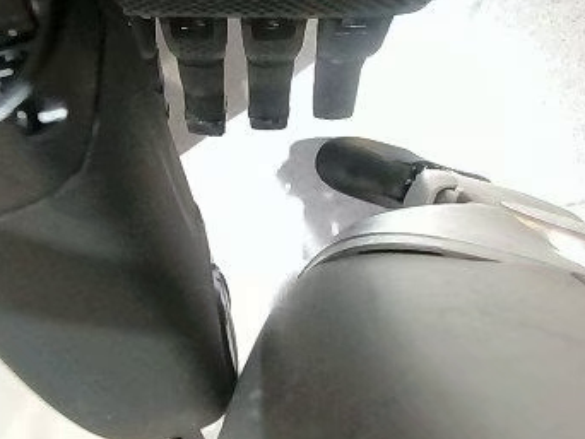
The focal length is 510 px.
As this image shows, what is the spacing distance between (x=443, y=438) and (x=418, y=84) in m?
0.612

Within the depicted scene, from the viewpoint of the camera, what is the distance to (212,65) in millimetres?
148

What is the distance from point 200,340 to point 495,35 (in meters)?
0.640

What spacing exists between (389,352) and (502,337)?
0.060 ft

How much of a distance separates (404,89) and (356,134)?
7.5 cm

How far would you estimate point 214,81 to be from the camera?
0.509 ft

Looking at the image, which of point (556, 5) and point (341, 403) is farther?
point (556, 5)

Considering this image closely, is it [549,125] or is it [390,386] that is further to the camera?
[549,125]

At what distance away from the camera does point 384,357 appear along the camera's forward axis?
0.079m

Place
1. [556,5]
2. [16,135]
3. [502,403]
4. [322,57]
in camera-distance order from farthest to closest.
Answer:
[556,5], [322,57], [502,403], [16,135]

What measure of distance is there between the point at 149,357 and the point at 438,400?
40mm

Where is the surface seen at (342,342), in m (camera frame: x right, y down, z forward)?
(0.008, 0.020, 0.084)

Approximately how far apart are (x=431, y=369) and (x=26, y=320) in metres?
0.055

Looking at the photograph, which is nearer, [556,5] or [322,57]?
[322,57]

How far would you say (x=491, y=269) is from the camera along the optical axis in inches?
4.21

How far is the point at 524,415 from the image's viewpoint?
0.234ft

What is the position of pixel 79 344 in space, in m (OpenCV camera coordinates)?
(-0.028, 0.017, 0.065)

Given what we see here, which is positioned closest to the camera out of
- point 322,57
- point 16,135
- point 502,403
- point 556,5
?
point 16,135

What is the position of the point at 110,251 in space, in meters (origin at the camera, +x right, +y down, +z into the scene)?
(-0.021, 0.004, 0.058)

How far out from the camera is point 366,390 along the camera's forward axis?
74mm

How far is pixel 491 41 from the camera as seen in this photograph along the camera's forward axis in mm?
624

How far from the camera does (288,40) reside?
13.8cm

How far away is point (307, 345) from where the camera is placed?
8.7cm
